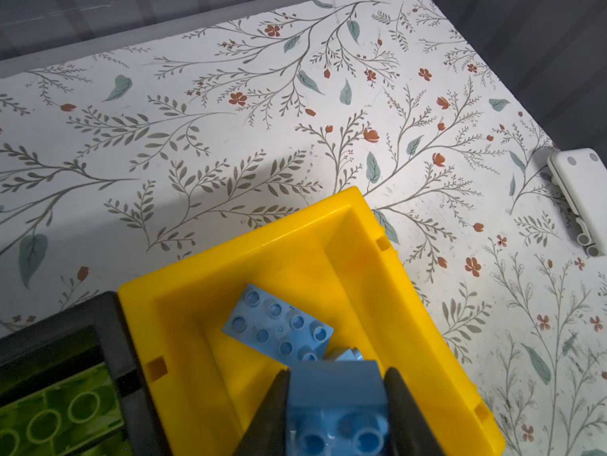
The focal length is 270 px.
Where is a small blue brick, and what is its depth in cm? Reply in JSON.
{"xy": [275, 328], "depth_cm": 16.3}
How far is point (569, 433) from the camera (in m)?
0.215
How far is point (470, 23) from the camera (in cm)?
37.9
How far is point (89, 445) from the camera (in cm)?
13.0
